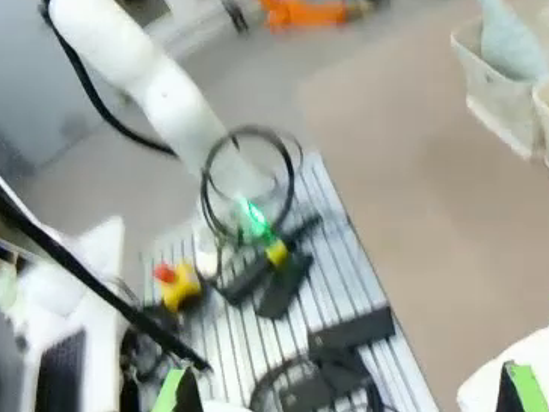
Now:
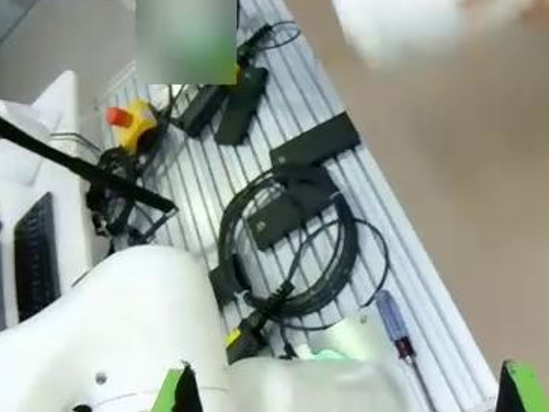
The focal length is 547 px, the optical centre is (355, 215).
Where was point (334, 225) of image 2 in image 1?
[362, 408]
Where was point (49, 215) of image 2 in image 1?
[80, 349]
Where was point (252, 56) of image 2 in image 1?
[300, 240]
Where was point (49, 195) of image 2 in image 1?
[82, 330]
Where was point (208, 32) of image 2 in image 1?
[262, 211]
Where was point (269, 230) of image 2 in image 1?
[298, 404]
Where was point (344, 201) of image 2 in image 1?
[375, 386]
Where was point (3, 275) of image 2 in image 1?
[22, 393]
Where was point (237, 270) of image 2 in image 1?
out of view
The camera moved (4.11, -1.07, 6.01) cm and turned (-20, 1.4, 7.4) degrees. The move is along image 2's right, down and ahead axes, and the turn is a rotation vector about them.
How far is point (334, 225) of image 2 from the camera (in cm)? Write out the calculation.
Match in image 1: (362, 408)
Lens distortion: too large to triangulate
Estimated depth ≈ 77.8 cm
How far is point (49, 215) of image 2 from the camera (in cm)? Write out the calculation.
Match in image 1: (80, 349)
Lens distortion: too large to triangulate
Estimated depth ≈ 99.4 cm
